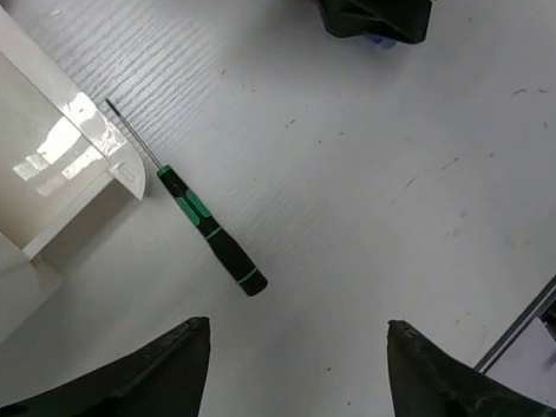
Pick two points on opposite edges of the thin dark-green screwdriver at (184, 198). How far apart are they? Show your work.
Physical size ≈ 14.8 cm
Endpoints: (105, 100), (260, 291)
Size in the image = √((260 − 105)² + (291 − 100)²) = 246 px
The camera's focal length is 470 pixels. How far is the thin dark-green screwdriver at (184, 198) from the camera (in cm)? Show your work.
Distance from the camera = focal length × physical size / size in the image = 470 × 14.8 / 246 = 28.3 cm
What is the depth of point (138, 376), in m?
0.095
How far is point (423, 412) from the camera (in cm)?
10.0
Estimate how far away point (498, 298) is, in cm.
38.5
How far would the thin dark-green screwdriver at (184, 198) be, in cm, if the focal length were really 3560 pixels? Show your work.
Distance from the camera = focal length × physical size / size in the image = 3560 × 14.8 / 246 = 214.2 cm
